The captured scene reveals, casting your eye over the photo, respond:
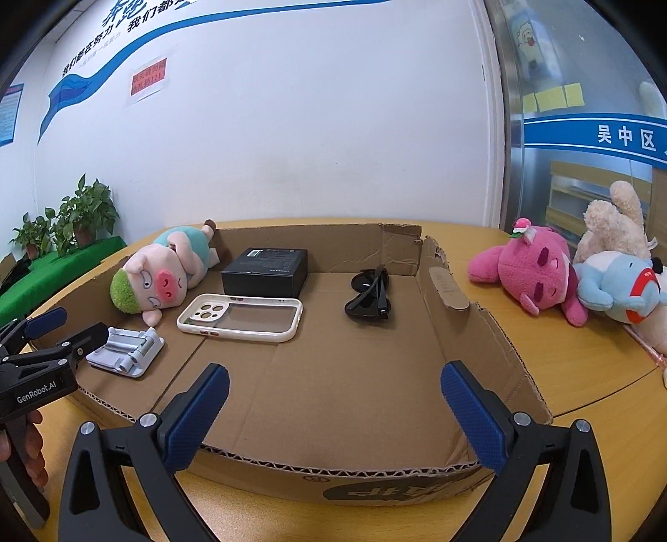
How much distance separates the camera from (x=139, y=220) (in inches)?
36.18

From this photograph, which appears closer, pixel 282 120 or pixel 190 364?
pixel 190 364

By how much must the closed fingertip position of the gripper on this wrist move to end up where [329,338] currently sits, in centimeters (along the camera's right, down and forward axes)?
(-0.6, 1.4, 13.6)

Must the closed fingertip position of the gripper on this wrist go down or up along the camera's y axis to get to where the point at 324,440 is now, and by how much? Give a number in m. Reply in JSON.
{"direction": "down", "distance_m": 0.070}

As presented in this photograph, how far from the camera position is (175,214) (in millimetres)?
901

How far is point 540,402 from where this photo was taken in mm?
84

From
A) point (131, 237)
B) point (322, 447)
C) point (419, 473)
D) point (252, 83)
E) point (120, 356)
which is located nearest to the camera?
point (419, 473)

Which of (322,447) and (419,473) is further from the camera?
(322,447)

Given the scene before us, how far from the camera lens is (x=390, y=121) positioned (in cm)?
70.5

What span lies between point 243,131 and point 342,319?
32.27 inches

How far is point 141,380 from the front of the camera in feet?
0.632

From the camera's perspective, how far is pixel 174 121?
0.718 m

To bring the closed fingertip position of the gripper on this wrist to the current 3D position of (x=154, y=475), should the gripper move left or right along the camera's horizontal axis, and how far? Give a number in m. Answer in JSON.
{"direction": "left", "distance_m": 0.046}

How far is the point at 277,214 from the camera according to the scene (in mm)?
883

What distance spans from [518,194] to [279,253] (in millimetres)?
886

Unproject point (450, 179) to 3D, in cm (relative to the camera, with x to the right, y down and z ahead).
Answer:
(40.6, -38.6, 77.3)

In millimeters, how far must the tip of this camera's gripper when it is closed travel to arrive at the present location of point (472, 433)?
77

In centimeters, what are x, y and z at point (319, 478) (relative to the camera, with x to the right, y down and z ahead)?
(-0.6, 7.7, 8.5)

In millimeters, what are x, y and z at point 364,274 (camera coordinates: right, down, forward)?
(47, -24, 386)

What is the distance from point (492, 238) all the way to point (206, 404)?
82.9 cm

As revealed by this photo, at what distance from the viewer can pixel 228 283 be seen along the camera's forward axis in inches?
12.61

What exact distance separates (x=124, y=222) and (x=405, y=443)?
141.1 centimetres

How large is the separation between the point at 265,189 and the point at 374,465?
89.1cm

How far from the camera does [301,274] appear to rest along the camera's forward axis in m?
0.361

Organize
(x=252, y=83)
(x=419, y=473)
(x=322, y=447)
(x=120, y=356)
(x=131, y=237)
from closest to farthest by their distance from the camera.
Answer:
(x=419, y=473)
(x=322, y=447)
(x=120, y=356)
(x=252, y=83)
(x=131, y=237)

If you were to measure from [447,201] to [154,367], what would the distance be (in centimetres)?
93.0

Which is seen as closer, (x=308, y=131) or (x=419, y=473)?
(x=419, y=473)
